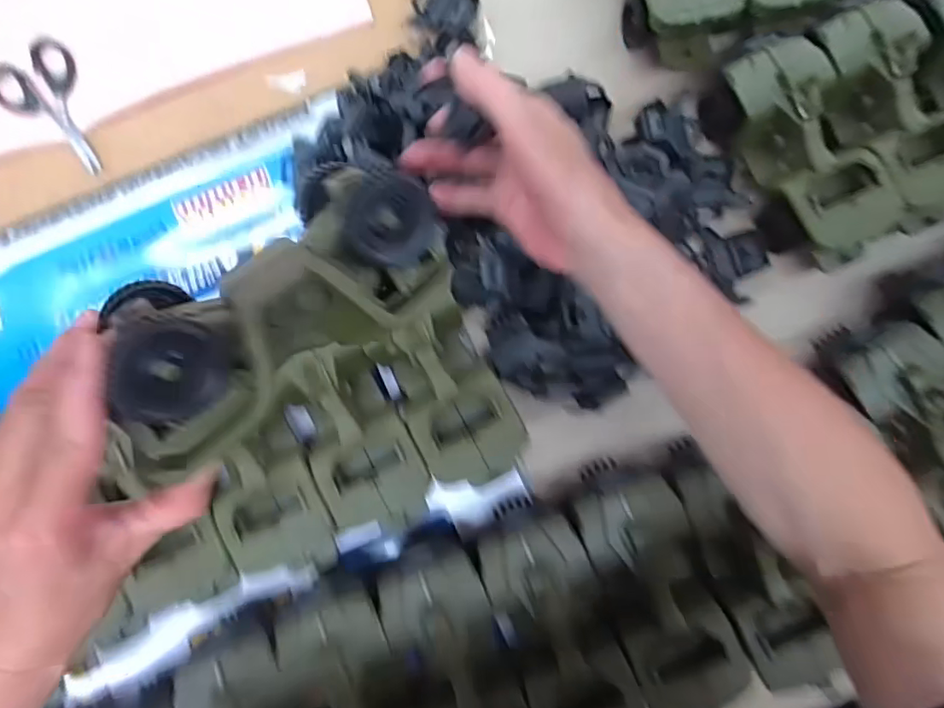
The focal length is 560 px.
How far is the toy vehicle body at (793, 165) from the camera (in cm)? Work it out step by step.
Edges: (742, 56), (864, 246)
Real span ≈ 18.5 cm
Span in the image = √((864 - 742)² + (246 - 56)²) = 226 px
Depth = focal length × real span / span in the image = 560 × 18.5 / 226 = 45.8 cm
